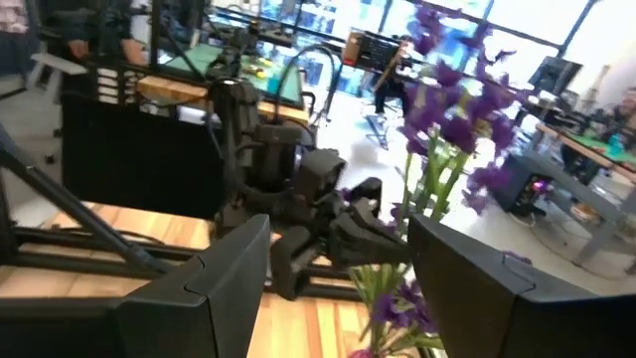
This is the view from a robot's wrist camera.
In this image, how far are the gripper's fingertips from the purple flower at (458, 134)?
Measured from the fingertips, the purple flower at (458, 134) is 16.1 cm away.
